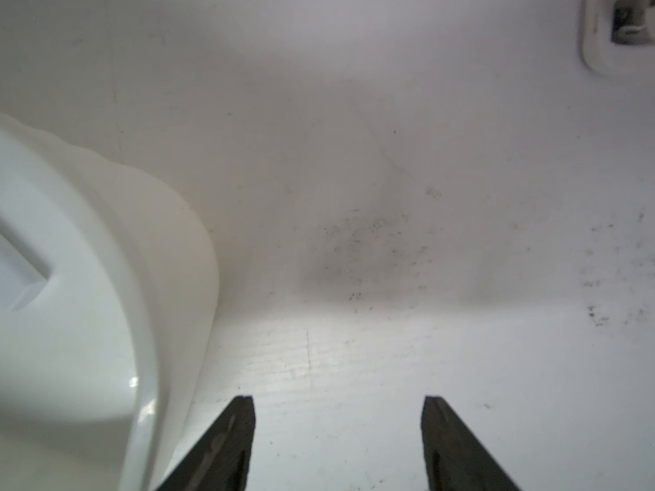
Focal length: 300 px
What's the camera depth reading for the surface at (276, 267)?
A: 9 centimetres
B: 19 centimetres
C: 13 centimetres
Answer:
C
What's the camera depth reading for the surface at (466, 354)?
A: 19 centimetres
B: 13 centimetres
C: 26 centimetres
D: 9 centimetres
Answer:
B
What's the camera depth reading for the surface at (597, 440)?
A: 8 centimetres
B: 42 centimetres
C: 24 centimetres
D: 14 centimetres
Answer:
D
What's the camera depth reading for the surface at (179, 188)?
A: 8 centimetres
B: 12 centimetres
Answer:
B
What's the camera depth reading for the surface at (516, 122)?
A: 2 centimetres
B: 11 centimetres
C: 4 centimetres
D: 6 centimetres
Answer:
B
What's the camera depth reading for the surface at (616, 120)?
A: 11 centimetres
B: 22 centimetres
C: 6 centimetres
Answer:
A
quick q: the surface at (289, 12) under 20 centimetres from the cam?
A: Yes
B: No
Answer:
A
